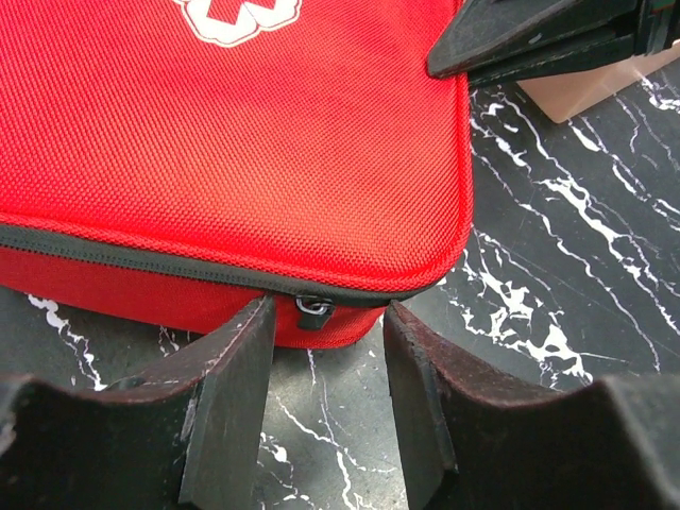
Along where the gripper points, the separation between its tips and the red case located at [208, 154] is 3.7 cm.
With respect to the fingers, the red case is located on the left.
